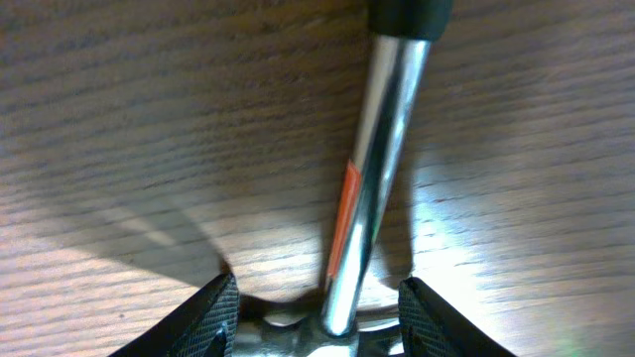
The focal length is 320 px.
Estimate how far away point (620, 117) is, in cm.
7.1
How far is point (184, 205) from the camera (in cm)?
8.0
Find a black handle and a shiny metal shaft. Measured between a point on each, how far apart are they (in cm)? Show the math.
Black handle: pixel (411, 19), depth: about 5.2 cm
Shiny metal shaft: pixel (400, 54), depth: about 5.6 cm
Gap in the image plane: about 0.4 cm
Depth gap = 5.6 - 5.2 = 0.4 cm
Total distance = sqrt(gap in the image plane^2 + depth gap^2) = sqrt(0.4^2 + 0.4^2) = 0.6 cm
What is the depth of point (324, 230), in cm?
8.6
